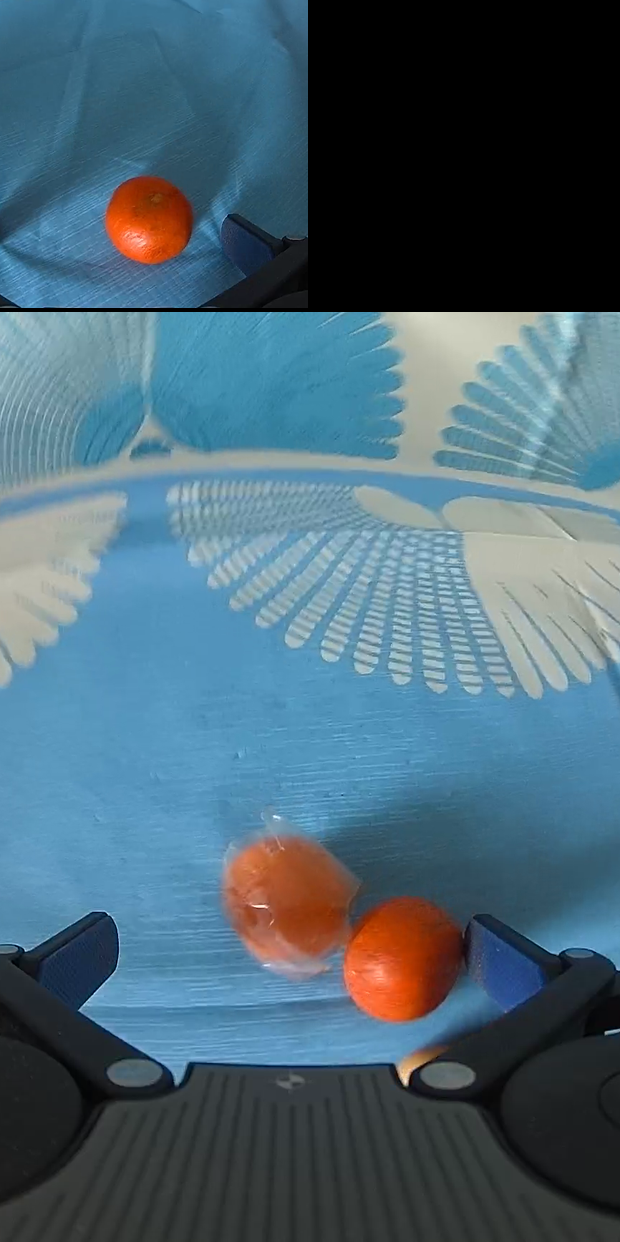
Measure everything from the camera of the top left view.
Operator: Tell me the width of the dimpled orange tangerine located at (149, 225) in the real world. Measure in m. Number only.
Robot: 0.035
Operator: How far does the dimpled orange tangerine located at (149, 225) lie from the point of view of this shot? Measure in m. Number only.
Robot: 0.124
